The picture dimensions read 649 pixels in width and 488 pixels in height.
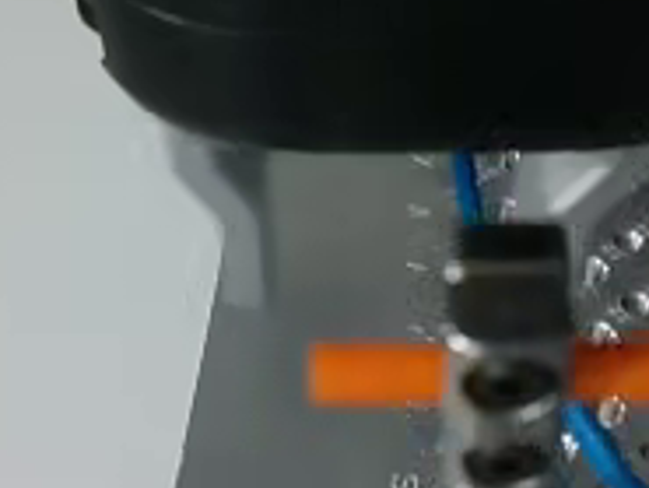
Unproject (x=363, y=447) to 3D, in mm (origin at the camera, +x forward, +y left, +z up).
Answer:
(234, -8, -45)

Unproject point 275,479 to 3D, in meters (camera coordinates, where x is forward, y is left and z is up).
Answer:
(0.230, 0.011, -0.051)

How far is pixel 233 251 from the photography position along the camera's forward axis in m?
0.275

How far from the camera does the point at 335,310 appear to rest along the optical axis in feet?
0.850

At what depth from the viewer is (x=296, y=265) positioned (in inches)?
10.61

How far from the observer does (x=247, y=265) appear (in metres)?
0.271

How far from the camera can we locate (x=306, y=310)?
26.0 centimetres

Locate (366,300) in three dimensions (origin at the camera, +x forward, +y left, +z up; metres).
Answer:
(0.260, -0.010, -0.014)

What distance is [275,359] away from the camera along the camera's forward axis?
251 mm

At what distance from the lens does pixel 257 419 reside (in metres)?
0.240

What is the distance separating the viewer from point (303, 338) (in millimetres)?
254

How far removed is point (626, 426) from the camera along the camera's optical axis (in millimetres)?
233
